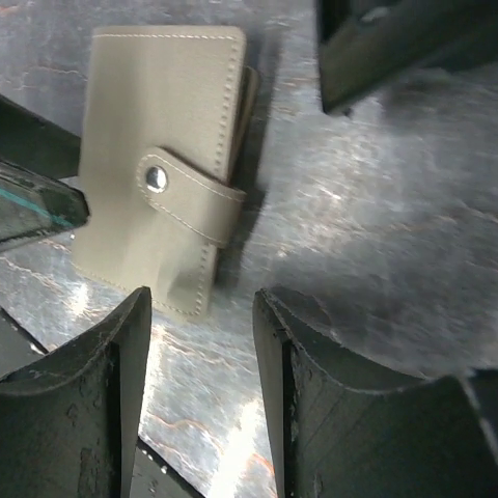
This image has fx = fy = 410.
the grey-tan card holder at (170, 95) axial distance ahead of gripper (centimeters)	5.2
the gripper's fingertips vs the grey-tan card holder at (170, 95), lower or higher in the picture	lower
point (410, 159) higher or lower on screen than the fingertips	higher
